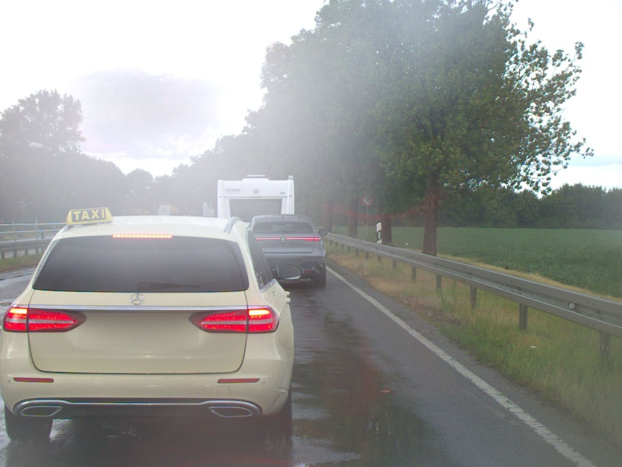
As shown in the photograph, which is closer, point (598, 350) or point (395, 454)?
point (395, 454)

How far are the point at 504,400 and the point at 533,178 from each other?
3567 centimetres

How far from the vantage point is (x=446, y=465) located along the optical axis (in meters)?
8.30

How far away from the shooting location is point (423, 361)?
47.0ft

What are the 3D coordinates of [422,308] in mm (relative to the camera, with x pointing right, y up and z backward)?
(1737, -1171, -21391)

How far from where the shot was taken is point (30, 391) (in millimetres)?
7844

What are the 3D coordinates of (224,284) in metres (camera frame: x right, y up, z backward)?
(-0.50, -0.29, -7.89)

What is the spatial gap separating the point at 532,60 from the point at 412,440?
44.7 m

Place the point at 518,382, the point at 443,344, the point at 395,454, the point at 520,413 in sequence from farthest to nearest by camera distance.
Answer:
1. the point at 443,344
2. the point at 518,382
3. the point at 520,413
4. the point at 395,454

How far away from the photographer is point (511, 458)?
8505 millimetres

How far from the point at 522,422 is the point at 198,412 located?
3.19m

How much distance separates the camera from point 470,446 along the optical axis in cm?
901

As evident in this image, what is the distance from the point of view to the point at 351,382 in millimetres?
7917

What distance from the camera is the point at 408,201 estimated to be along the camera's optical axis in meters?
66.7

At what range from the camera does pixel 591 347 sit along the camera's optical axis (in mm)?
15254

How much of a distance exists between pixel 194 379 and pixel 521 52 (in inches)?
1673

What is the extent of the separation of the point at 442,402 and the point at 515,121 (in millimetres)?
36977

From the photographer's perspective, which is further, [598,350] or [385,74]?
[385,74]

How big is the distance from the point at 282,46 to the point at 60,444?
63.7 meters

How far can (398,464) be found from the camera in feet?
27.3

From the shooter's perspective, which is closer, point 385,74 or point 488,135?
point 385,74

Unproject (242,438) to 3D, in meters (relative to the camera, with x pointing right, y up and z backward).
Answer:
(-0.39, -1.16, -7.78)

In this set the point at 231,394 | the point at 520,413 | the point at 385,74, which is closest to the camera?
the point at 231,394
